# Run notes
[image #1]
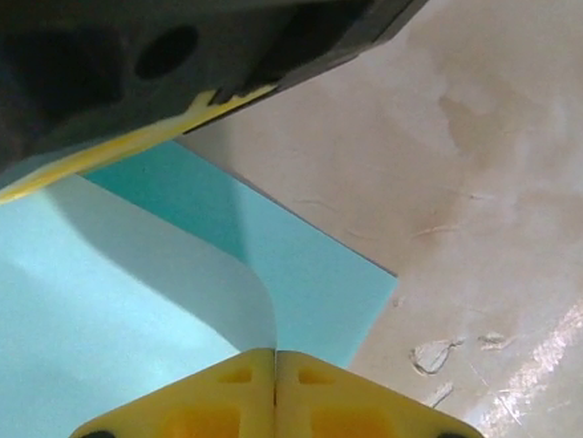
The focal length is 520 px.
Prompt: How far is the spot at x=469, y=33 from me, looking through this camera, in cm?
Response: 12.5 centimetres.

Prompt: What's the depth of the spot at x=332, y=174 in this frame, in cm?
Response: 12.6 centimetres.

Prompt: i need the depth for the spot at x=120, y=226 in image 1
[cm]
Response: 12.8 centimetres.

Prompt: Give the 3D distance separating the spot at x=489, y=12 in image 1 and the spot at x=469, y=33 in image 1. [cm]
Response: 0.7 centimetres.

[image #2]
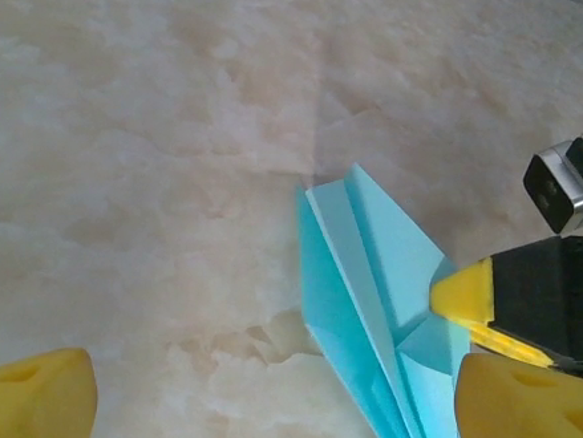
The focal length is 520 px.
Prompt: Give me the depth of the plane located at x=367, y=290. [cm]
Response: 28.7 centimetres.

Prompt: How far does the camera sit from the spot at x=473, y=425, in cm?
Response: 9.2 centimetres.

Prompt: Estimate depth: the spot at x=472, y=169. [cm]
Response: 42.2 centimetres.

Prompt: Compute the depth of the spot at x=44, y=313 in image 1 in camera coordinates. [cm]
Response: 12.8 centimetres.

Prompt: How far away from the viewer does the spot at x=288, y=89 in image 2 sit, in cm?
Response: 37.3 centimetres.

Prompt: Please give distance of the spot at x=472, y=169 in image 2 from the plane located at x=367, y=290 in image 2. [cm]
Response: 18.8 centimetres.

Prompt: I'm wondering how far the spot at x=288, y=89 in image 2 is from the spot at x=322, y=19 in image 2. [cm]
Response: 9.8 centimetres.

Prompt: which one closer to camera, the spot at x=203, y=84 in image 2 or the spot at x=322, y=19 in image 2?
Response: The spot at x=203, y=84 in image 2.

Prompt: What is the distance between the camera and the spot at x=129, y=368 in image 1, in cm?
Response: 12.6 centimetres.

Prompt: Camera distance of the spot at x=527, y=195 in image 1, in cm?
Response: 12.3 centimetres.

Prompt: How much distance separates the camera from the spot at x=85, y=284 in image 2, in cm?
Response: 24.9 centimetres.

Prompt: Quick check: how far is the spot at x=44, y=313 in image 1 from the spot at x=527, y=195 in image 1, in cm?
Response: 12.0 centimetres.

